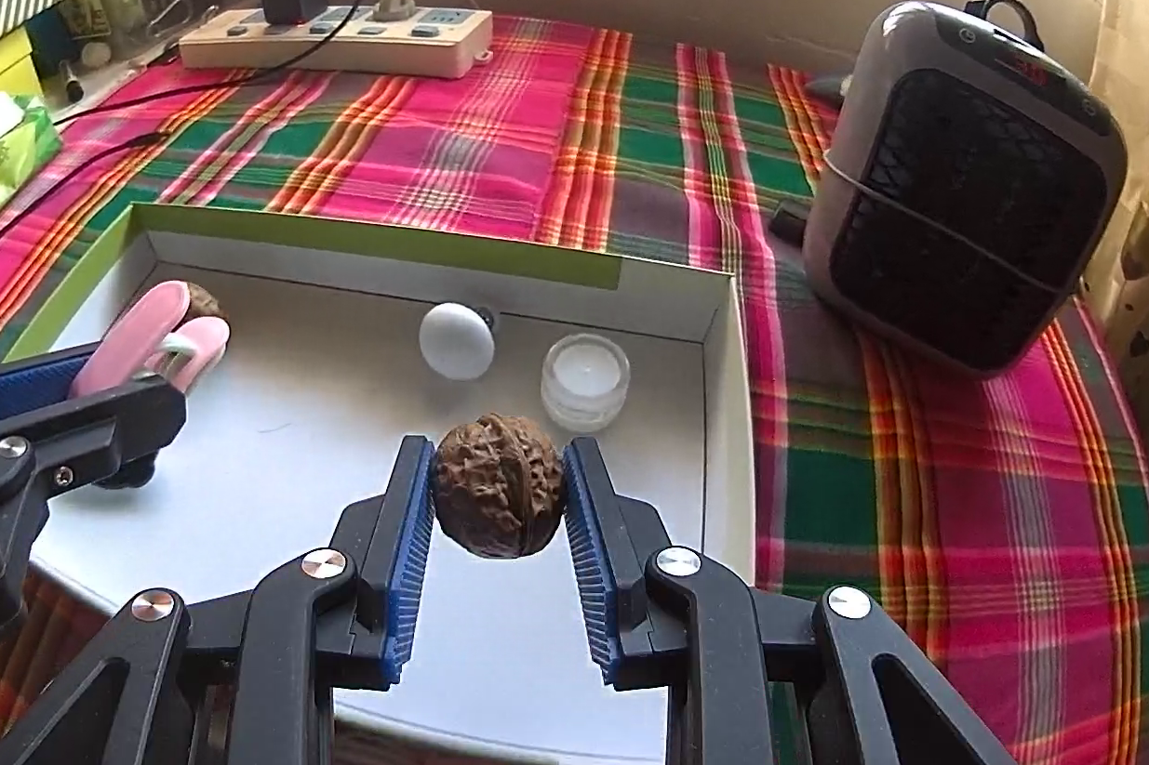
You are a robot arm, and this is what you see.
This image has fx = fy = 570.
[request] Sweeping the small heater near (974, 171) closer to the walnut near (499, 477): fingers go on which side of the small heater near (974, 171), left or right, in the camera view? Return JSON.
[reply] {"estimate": "right"}
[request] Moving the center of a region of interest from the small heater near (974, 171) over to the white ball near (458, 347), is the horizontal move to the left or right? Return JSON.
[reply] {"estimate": "left"}
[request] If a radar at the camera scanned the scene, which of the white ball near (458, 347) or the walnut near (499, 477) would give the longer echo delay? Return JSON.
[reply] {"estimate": "the white ball"}
